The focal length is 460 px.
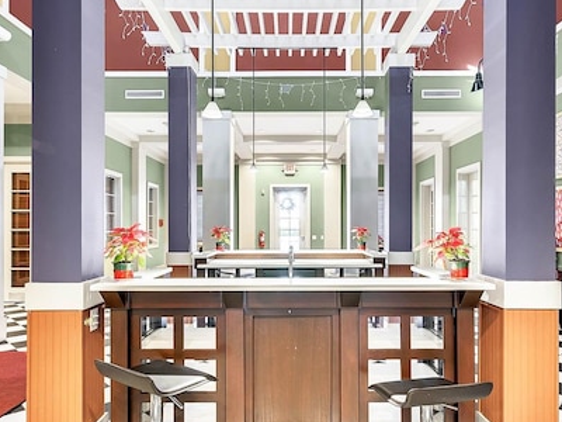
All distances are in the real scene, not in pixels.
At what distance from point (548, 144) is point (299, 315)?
5.37 feet

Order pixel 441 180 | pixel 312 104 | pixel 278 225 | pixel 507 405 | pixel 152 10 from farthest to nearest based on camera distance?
pixel 278 225
pixel 441 180
pixel 312 104
pixel 152 10
pixel 507 405

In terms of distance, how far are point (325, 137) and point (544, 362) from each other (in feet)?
25.7

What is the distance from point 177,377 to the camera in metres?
2.15

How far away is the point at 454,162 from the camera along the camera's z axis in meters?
10.1

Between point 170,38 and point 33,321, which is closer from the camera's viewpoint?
point 33,321

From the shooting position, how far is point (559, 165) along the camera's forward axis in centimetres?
599

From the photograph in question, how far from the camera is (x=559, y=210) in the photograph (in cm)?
606

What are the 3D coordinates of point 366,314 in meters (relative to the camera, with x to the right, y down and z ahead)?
(0.48, 0.58, 2.53)

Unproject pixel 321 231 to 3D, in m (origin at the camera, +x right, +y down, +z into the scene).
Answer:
(1.16, 0.60, 13.28)

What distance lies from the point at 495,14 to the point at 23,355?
5.35m

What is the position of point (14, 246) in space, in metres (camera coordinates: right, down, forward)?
(-4.78, 0.66, 8.34)

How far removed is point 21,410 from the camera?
3.51 m

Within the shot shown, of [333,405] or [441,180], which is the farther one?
[441,180]

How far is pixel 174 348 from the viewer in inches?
99.7

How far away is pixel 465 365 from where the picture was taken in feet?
8.21

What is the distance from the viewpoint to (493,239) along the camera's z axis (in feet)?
8.61

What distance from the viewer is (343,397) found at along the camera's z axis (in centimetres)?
248

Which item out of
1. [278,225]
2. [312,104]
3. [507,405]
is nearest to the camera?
[507,405]

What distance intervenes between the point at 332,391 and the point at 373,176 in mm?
5682

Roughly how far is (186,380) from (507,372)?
1.71 meters

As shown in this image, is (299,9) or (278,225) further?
(278,225)

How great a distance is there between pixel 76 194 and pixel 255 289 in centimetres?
109
